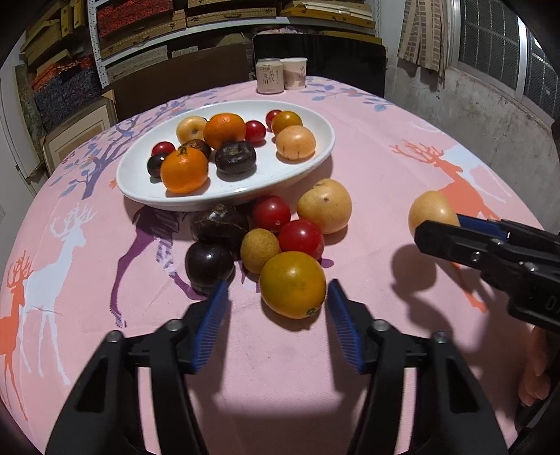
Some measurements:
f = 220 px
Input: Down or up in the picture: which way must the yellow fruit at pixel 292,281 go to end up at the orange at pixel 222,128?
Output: Up
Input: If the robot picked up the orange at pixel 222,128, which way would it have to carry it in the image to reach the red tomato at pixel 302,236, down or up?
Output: Down
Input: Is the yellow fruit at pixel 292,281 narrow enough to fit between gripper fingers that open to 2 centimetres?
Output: No
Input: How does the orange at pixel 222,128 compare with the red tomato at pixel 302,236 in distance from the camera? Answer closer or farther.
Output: Farther
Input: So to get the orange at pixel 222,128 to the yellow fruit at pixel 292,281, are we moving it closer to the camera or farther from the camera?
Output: Closer
